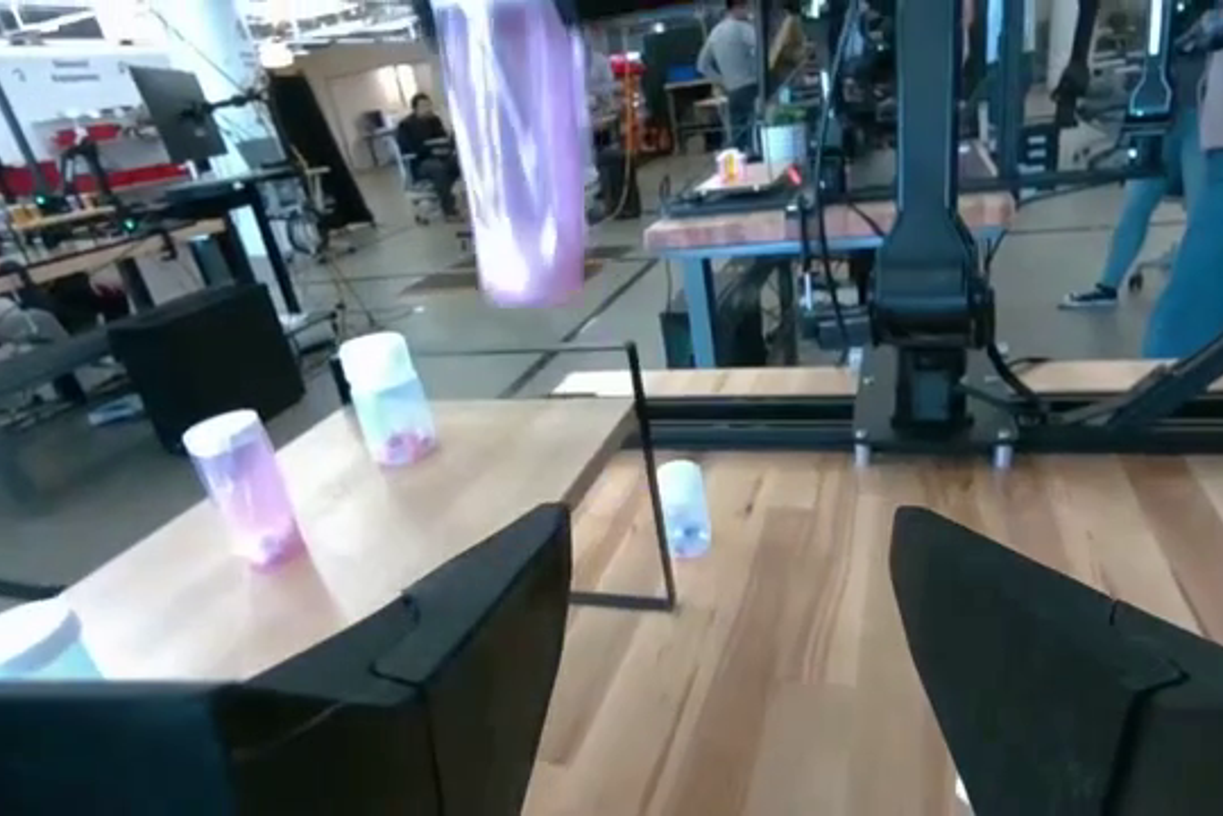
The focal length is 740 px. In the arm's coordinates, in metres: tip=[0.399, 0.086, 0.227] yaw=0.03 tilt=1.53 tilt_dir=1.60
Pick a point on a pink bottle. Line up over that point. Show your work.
Pink bottle: pixel (229, 445)
Going straight down, the gripper lands: below the picture
Gap right in the picture: about -0.194 m
Gap up in the picture: about 0.167 m
Picture right, in the arm's axes = (cos(yaw), sin(yaw)) = (cos(0.03), sin(0.03)) = (1.000, 0.030)
Picture up, in the arm's axes = (-sin(yaw), cos(yaw)) = (-0.030, 1.000)
Move = gap right * picture right + gap up * picture up = -0.194 * (1.000, 0.030) + 0.167 * (-0.030, 1.000) = (-0.199, 0.161) m
Target = tip + move = (0.399, 0.086) + (-0.199, 0.161) = (0.200, 0.247) m
Length of the move = sqrt((-0.199)^2 + 0.161^2) = 0.256 m
Lined up before the move (within 0.02 m)? 0.256 >= 0.02, so no
